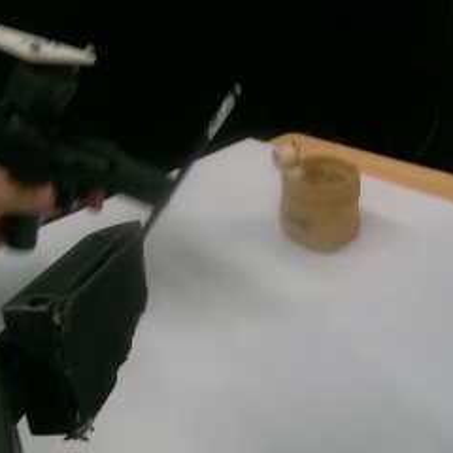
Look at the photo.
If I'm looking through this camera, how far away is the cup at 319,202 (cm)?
38.4
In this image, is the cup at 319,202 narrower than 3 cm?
no
